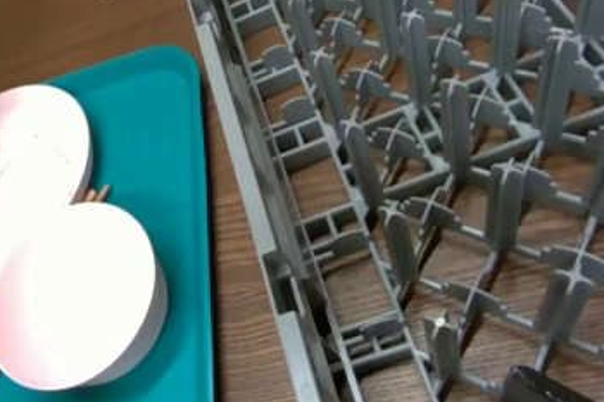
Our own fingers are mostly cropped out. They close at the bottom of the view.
Should the TCP slide left or right to align with the round white bowl at x=76, y=306?

Left.

If the hand keeps moving straight where it points, how far until the fingertips are level with the round white bowl at x=76, y=306, in meters?

~0.239m.

